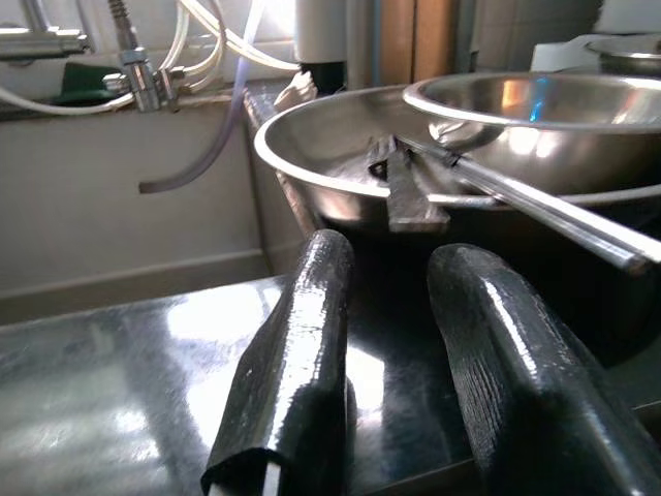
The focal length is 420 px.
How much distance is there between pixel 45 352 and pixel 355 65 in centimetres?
32.3

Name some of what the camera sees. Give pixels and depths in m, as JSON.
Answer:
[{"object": "fork", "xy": [413, 190], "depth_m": 0.133}, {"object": "steel bowl", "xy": [536, 102], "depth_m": 0.227}]

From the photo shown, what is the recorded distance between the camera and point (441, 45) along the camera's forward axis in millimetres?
352

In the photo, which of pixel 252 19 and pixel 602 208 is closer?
pixel 602 208

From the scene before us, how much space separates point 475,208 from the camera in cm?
11.7

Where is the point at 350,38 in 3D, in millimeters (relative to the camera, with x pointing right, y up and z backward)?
(14, 173, -360)

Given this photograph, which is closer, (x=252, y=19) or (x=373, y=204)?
(x=373, y=204)

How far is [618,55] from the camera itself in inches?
9.32

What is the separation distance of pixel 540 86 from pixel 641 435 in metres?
0.217

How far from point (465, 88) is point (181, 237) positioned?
422mm

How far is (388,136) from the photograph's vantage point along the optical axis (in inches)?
9.88

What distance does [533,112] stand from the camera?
226 millimetres

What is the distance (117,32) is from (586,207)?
1.264 feet

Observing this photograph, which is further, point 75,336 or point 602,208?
point 75,336

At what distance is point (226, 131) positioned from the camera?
0.491 meters

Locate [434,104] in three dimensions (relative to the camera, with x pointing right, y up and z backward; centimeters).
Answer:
(4.4, 5.9, -18.2)

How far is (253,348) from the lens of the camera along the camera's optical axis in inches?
2.58

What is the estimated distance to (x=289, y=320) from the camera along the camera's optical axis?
6.5 cm
